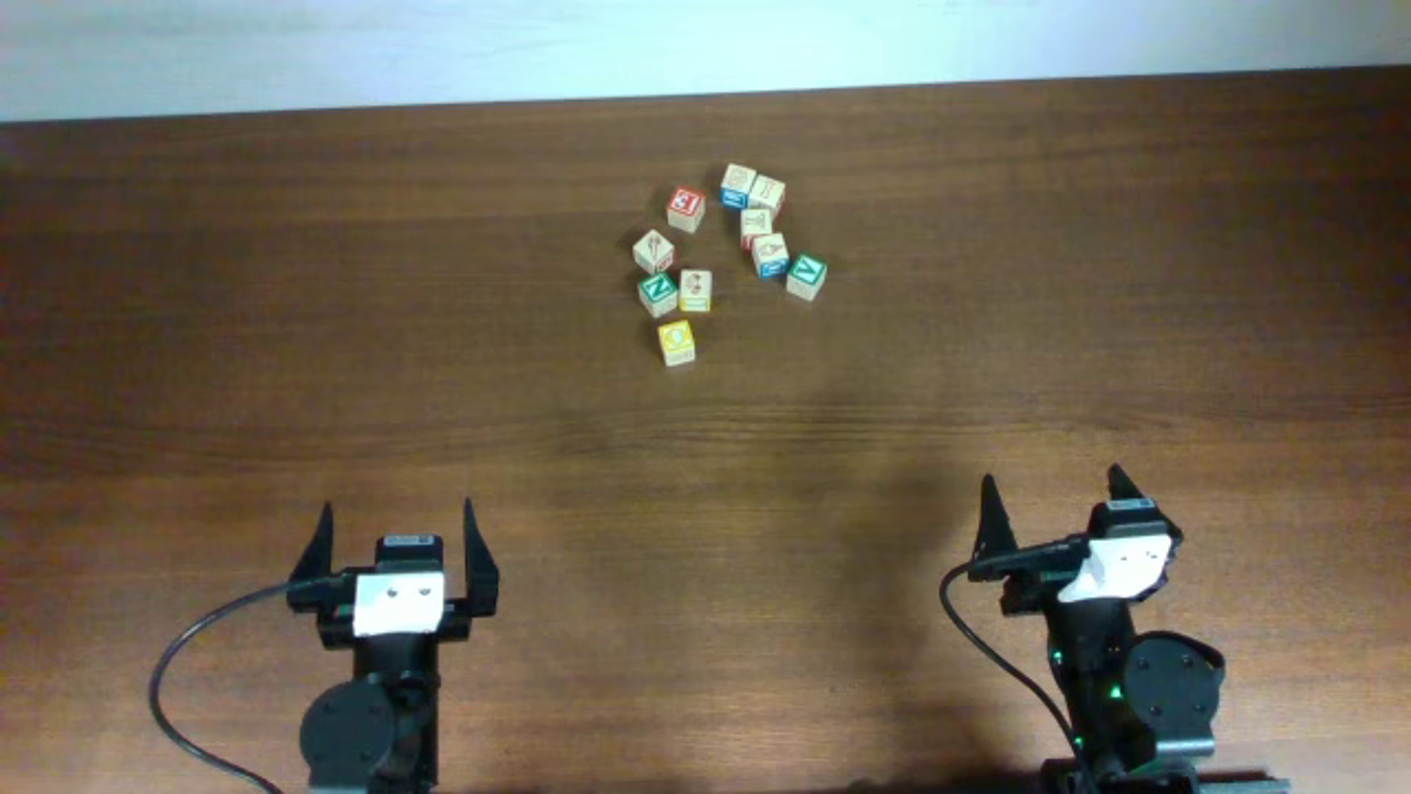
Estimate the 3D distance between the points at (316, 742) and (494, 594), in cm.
17.5
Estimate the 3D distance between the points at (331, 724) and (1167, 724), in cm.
49.1
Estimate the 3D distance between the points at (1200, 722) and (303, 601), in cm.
57.8
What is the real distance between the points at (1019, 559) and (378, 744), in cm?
43.7
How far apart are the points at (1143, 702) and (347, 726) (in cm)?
47.1
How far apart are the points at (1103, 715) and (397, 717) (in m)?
0.438
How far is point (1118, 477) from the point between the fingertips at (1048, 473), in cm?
5.0
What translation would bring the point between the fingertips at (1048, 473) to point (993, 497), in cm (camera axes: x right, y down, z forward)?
-5.0, 1.6, -2.7
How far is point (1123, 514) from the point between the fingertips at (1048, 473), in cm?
6.4
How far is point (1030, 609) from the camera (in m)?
0.743
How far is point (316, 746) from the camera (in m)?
0.589
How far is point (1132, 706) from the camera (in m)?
0.602
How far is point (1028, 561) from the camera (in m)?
0.704
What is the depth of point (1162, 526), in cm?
71.9
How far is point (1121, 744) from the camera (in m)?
0.636
